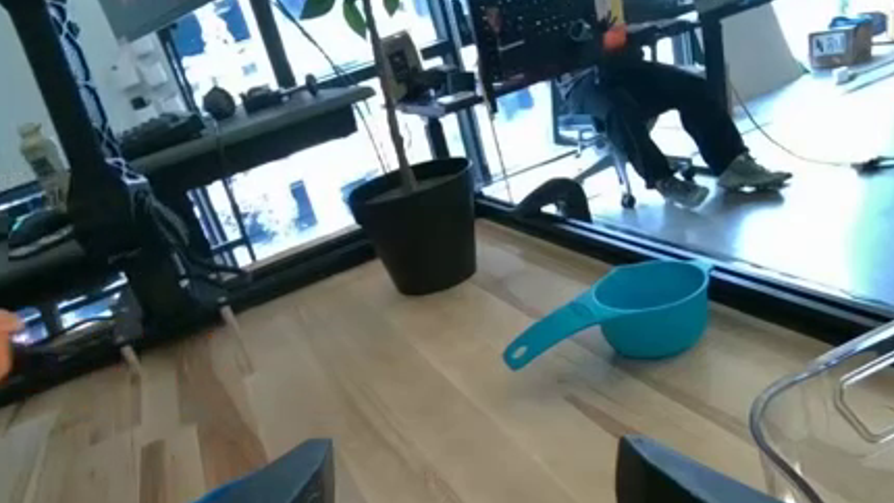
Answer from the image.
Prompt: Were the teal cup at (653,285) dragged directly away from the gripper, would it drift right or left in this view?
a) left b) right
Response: b

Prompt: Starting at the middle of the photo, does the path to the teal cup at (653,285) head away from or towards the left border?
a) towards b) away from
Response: b

